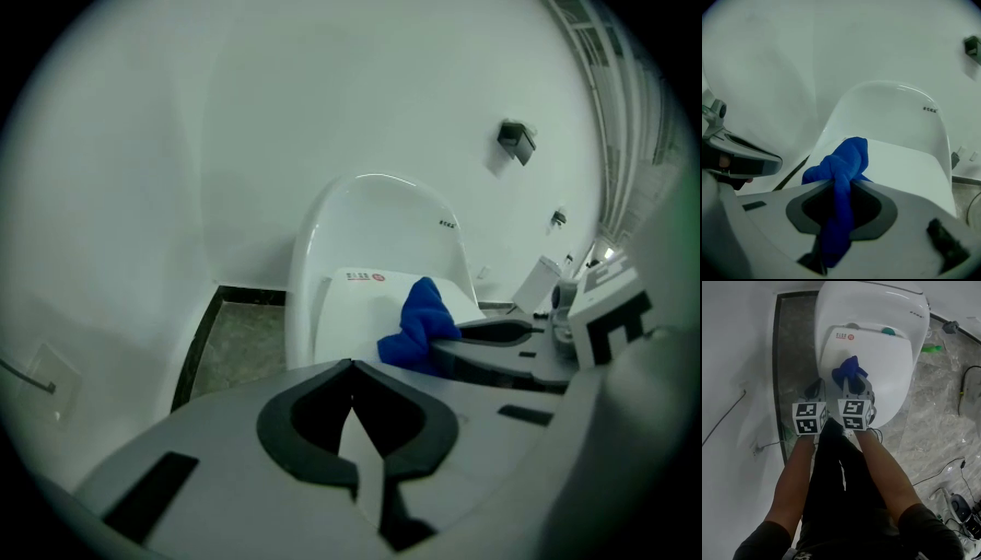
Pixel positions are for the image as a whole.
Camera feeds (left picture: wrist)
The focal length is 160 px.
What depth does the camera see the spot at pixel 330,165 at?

46.0 centimeters.

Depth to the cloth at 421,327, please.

14.0 centimeters.

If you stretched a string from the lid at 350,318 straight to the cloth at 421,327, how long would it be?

9.1 centimeters.

